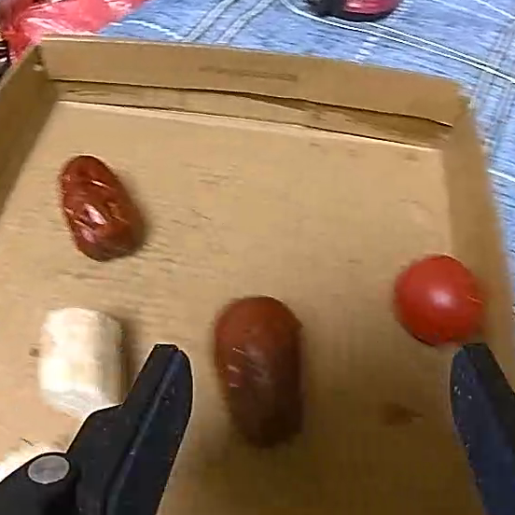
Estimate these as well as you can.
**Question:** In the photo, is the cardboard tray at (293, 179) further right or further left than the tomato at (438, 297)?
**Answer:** left

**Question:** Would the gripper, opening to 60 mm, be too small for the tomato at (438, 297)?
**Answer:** no

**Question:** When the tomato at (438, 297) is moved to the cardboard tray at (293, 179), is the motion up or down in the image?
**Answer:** up

